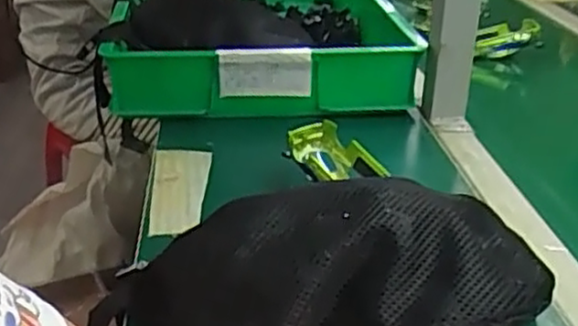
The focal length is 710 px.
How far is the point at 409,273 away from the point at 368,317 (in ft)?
0.124

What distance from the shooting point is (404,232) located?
1.421ft

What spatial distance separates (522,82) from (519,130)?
0.091m

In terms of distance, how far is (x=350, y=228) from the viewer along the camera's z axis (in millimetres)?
426

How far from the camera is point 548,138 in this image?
3.547 ft

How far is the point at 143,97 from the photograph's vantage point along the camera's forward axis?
0.769m

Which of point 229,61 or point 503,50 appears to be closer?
point 229,61

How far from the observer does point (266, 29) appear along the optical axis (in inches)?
37.94

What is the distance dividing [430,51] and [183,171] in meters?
0.304

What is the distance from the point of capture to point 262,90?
77.5cm

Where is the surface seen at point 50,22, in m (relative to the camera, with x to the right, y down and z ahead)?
(-0.463, -0.273, 1.343)

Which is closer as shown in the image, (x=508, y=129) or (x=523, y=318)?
(x=523, y=318)

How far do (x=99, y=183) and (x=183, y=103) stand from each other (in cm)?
59.5

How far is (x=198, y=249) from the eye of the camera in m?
0.444

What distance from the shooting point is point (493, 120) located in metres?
1.104

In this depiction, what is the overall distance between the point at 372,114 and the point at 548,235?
10.62 inches

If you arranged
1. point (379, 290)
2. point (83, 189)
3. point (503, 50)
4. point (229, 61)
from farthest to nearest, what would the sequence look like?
point (83, 189) → point (503, 50) → point (229, 61) → point (379, 290)

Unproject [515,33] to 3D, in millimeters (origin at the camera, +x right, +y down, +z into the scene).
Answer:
(318, -183, 1008)

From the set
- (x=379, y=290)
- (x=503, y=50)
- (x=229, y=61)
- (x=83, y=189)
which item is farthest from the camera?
(x=83, y=189)

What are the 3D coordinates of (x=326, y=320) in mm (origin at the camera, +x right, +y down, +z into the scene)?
(22, 90, 411)

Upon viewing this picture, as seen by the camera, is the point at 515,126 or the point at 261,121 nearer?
the point at 261,121

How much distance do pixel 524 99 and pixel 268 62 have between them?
46.5 cm

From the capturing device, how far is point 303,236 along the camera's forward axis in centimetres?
42.9
